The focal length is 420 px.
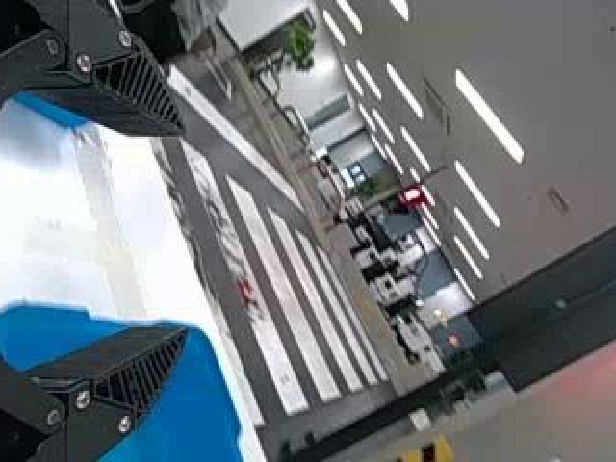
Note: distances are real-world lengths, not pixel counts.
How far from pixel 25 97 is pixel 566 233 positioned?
15.954 feet

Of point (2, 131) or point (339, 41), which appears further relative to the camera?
point (339, 41)

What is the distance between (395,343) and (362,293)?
1109 millimetres

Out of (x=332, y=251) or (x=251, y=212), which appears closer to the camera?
(x=251, y=212)

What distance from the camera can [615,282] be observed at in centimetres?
137.9

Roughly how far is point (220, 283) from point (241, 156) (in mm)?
2778

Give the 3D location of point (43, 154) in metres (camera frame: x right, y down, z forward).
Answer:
(-0.313, -0.090, 0.508)

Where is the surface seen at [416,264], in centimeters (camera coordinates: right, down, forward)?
(238.9, 73.9, 905.8)

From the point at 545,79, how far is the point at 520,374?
8.635 ft

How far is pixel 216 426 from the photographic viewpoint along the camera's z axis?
0.423m

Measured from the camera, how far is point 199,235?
275.4 cm

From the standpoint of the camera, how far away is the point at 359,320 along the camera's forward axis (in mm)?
6556

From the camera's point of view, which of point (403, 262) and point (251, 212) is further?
point (403, 262)

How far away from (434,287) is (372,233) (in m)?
1.825

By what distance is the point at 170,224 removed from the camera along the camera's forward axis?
706 millimetres

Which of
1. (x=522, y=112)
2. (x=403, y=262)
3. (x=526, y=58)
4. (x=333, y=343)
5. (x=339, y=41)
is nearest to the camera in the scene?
(x=526, y=58)

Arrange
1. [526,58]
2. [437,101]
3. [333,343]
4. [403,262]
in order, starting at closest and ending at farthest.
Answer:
[526,58]
[333,343]
[437,101]
[403,262]

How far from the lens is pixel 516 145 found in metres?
4.270

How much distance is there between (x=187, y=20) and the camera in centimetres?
220.8

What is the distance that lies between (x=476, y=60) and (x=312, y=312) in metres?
3.021

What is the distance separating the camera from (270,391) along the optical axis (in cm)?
250.2

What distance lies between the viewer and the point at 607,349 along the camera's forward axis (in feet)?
6.681

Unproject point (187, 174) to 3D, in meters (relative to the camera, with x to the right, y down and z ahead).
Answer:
(-0.899, -0.427, 3.188)
